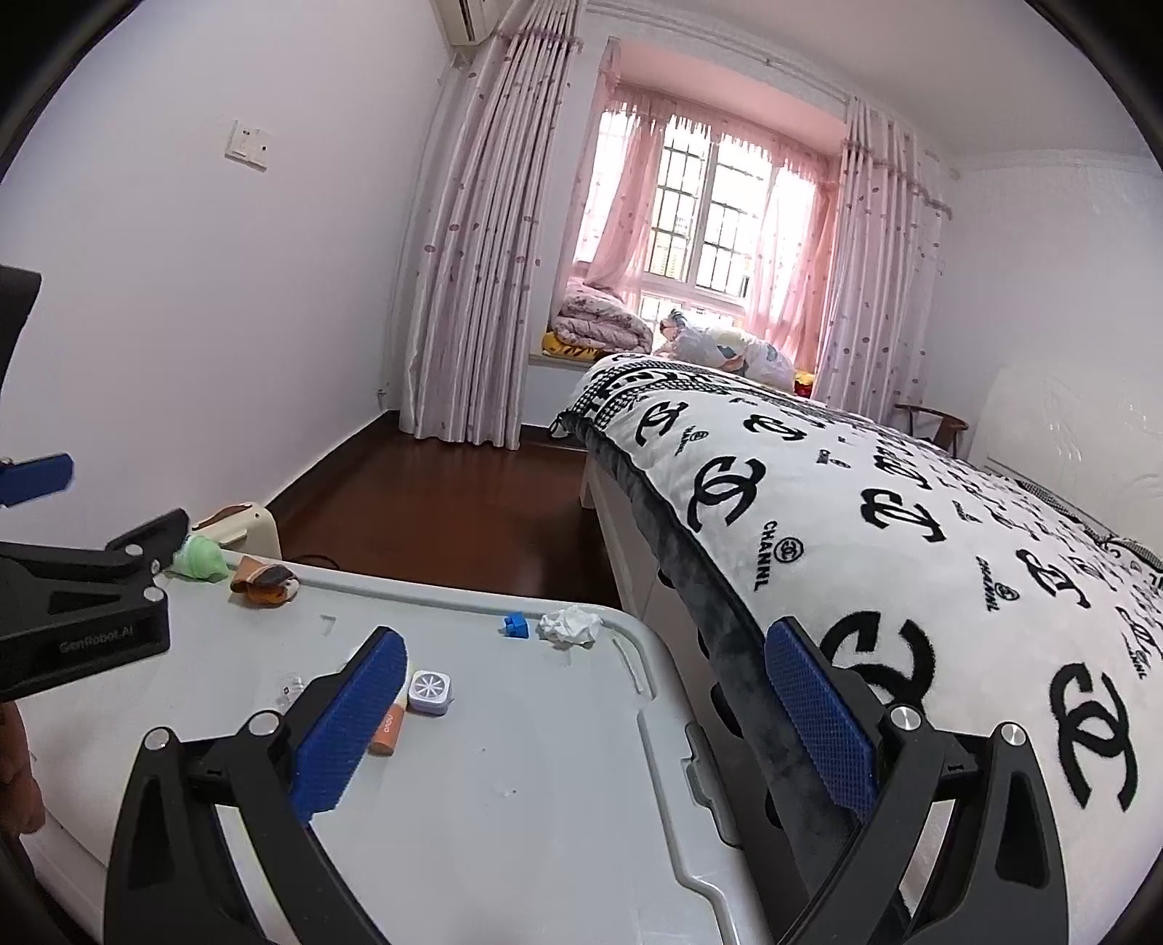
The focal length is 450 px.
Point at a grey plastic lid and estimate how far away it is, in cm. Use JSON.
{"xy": [524, 771], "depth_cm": 27.6}
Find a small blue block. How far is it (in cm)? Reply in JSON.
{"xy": [514, 626], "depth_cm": 40.1}
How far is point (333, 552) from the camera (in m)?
1.132
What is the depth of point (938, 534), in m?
0.293
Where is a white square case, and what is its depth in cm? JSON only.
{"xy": [431, 691], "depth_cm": 30.8}
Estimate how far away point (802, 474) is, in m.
0.416
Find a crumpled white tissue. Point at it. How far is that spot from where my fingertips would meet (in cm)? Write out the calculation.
Where the fingertips would meet: pixel (590, 628), depth ≈ 12.9 cm
Crumpled white tissue: pixel (571, 626), depth ≈ 40.5 cm
Forward = object depth - fingertip depth = 40.5 - 12.9 = 27.6 cm
Right of the fingertips ≈ -1.5 cm
Down from the fingertips ≈ 7.6 cm
Straight-line distance = √(forward² + right² + down²) = √(27.6² + (-1.5)² + 7.6²) = 28.7 cm
